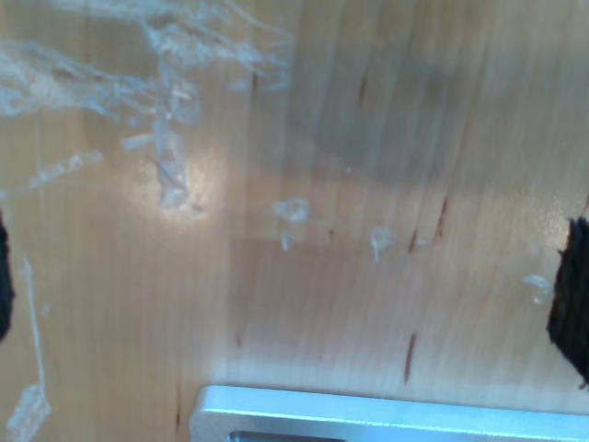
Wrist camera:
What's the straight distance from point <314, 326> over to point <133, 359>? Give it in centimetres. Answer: Best guess: 4.7 cm.
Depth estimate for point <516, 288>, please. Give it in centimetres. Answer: Around 12.4 cm.
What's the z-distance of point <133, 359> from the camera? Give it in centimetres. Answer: Estimated at 14.0 cm.
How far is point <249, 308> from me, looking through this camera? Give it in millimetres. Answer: Estimated at 130 mm.
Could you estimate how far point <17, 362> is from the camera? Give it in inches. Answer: 5.6 in, roughly.
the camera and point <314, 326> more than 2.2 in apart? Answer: Yes.
